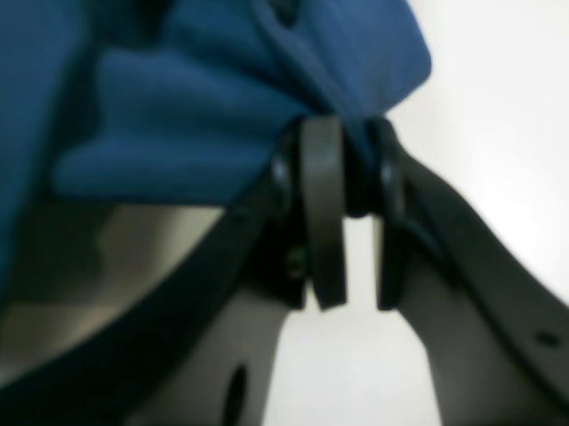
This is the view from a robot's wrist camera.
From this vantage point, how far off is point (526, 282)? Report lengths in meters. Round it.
0.06m
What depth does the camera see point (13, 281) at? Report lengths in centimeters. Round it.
18cm
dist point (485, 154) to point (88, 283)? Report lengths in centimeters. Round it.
17cm
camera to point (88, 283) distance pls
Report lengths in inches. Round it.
7in
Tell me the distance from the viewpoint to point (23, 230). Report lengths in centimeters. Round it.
17cm
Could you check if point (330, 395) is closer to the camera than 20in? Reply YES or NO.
YES
